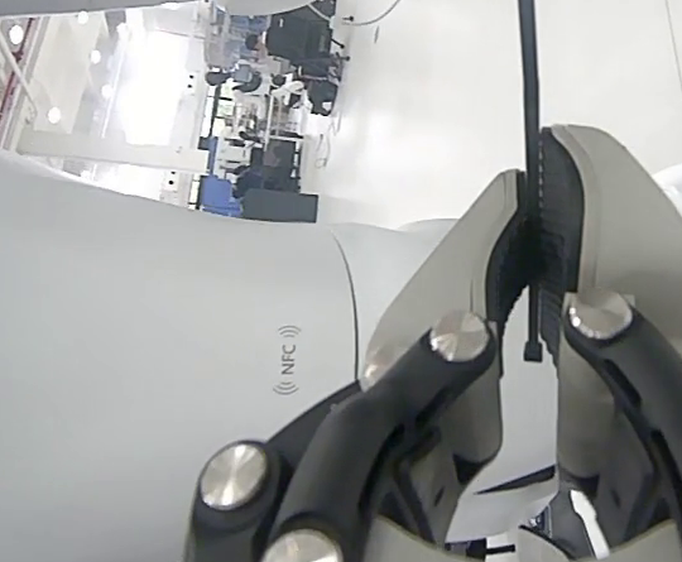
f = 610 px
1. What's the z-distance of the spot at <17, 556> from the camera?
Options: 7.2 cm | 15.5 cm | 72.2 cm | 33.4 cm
33.4 cm
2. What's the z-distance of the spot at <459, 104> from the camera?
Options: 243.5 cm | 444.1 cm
243.5 cm
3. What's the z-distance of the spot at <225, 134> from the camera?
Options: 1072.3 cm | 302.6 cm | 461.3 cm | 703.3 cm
461.3 cm
